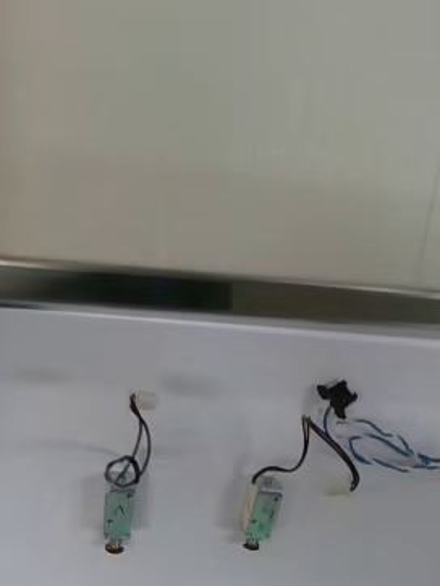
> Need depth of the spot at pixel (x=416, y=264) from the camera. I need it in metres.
approx. 0.229m
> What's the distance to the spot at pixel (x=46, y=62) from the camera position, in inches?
approx. 7.7in
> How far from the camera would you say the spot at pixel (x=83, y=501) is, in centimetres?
approx. 22.3cm
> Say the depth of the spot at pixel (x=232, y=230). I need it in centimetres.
approx. 21.6cm
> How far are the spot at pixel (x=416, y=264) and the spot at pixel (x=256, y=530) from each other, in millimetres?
approx. 116mm
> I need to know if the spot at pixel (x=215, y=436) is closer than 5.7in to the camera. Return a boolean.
false
